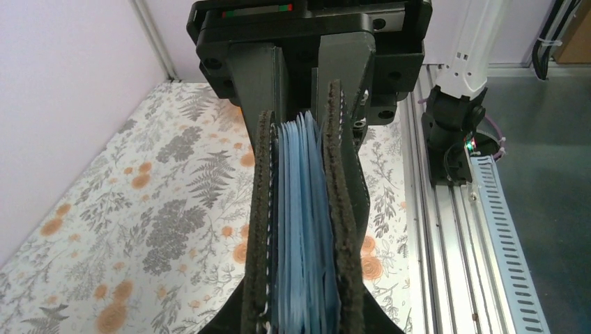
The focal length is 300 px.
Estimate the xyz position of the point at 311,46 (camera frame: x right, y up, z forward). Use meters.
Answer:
(0.006, 0.046, 0.117)

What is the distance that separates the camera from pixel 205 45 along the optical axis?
12.0 cm

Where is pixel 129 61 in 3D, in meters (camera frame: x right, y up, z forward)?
(-0.450, 0.282, 0.806)

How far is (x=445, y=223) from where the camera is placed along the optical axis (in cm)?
49.9

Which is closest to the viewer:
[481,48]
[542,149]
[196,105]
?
[481,48]

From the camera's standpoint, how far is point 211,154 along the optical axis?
67.6cm

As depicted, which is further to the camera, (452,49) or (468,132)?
(468,132)

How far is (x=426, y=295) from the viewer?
430 millimetres

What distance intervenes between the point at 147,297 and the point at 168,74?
72.0 centimetres

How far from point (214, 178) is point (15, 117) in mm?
372

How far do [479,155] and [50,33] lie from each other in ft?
2.900

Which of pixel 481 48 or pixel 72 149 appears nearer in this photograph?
pixel 481 48

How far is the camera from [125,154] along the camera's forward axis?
2.328 ft

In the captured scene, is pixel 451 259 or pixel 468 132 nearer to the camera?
pixel 451 259

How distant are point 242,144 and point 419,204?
0.394m

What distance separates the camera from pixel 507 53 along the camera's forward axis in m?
0.747

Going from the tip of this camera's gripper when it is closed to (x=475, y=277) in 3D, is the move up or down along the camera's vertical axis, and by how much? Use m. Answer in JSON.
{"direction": "down", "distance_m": 0.128}

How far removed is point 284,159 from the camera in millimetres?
71

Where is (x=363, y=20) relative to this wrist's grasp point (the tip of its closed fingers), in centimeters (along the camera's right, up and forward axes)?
(2.3, 8.9, 1.7)

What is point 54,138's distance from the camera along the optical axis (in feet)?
2.033

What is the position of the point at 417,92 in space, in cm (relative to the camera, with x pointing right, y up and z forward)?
(29.6, 18.0, 73.8)

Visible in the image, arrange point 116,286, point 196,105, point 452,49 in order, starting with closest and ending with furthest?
point 452,49 < point 116,286 < point 196,105

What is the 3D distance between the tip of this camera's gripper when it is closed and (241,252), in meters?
0.438

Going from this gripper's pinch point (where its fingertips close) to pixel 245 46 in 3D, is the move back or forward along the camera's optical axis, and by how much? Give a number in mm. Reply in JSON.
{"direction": "forward", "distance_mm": 21}

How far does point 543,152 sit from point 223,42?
0.676 m

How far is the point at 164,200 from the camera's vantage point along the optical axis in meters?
0.602

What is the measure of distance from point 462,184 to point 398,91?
0.467 metres
